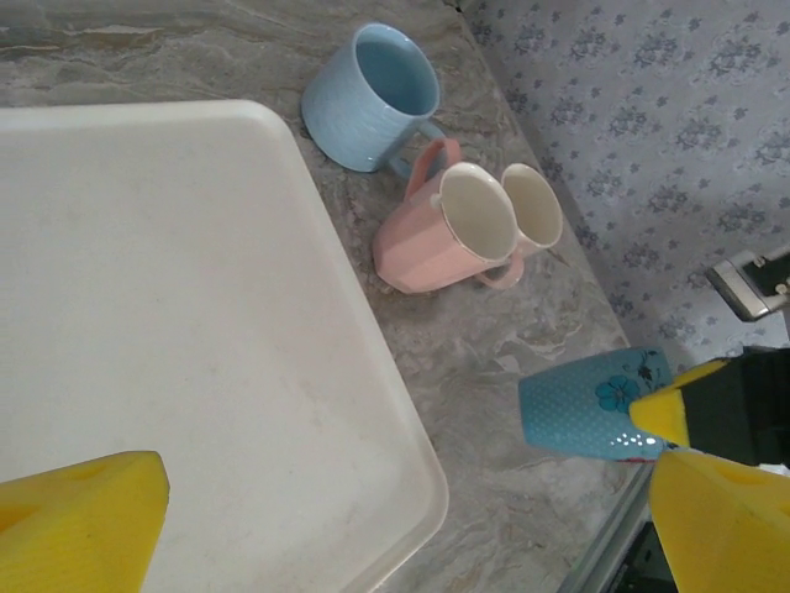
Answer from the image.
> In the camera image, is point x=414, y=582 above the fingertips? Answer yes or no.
No.
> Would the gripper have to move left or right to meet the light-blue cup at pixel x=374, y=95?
To reach the light-blue cup at pixel x=374, y=95, the hand has to go left.
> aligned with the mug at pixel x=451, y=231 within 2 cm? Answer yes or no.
No.
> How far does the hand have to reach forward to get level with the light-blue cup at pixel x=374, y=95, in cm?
The axial distance from the jaws to the light-blue cup at pixel x=374, y=95 is 34.3 cm.
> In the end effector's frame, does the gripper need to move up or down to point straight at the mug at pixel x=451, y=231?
In gripper coordinates, the vertical direction toward the mug at pixel x=451, y=231 is down.
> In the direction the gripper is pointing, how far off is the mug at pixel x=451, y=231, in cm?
The axial distance from the jaws to the mug at pixel x=451, y=231 is 26.4 cm.
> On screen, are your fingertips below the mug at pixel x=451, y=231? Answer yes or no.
Yes.
